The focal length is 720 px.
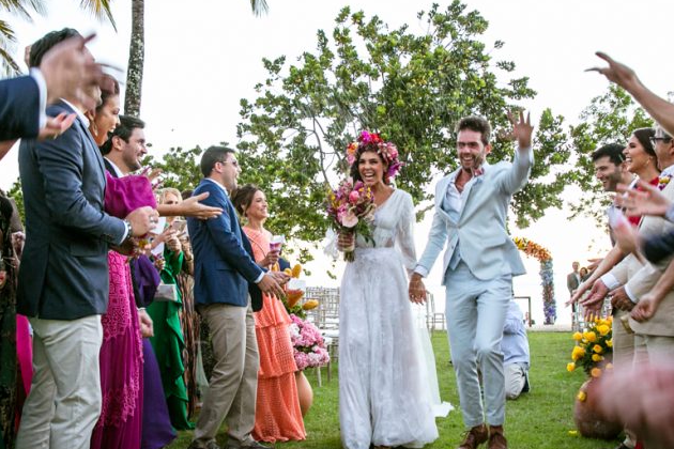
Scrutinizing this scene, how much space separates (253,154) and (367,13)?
5697mm

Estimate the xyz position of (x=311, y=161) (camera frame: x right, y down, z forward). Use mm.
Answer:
(-751, -1883, 21628)

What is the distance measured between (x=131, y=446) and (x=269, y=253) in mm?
2932

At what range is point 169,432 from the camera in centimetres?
590

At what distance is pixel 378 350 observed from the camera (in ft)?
21.0

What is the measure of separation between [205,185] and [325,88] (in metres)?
16.1

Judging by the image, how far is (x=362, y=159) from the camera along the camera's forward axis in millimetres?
6796

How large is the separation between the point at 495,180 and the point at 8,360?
13.0 ft

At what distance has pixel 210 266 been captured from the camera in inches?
242

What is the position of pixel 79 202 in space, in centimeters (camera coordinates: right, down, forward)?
(-122, -11, 348)

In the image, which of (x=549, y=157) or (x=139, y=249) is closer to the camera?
(x=139, y=249)

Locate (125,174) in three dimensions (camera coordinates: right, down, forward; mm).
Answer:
(-1411, -334, 4874)

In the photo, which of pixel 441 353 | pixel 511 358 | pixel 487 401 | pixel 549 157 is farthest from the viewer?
pixel 549 157

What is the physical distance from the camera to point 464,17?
22.2 meters

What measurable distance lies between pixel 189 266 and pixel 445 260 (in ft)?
9.76

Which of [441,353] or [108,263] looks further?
[441,353]

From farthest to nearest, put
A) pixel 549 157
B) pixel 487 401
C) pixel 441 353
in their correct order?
1. pixel 549 157
2. pixel 441 353
3. pixel 487 401

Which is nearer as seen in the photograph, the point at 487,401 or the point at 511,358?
the point at 487,401

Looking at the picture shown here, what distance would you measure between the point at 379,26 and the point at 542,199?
754 cm

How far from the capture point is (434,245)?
6582 millimetres

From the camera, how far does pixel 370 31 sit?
72.0ft

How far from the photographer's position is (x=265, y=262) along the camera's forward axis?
22.7 ft

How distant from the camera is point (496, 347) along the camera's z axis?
5.75 metres
